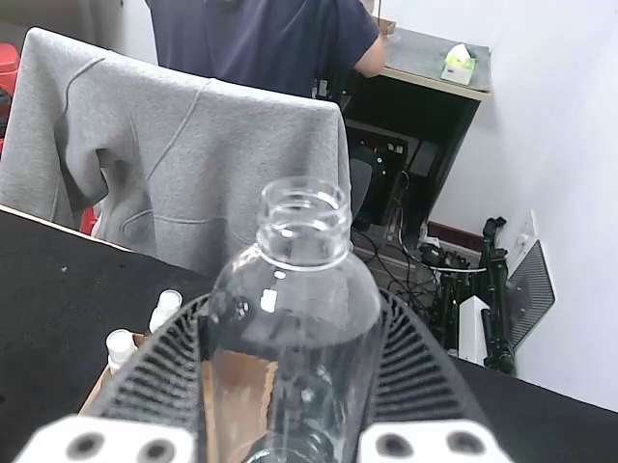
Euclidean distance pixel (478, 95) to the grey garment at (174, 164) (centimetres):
103.3
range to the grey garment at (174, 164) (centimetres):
71.9
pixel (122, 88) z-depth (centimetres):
67.0
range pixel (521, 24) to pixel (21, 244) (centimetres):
168.3
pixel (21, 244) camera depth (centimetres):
57.1
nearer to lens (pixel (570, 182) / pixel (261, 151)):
pixel (261, 151)
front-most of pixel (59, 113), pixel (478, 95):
pixel (59, 113)
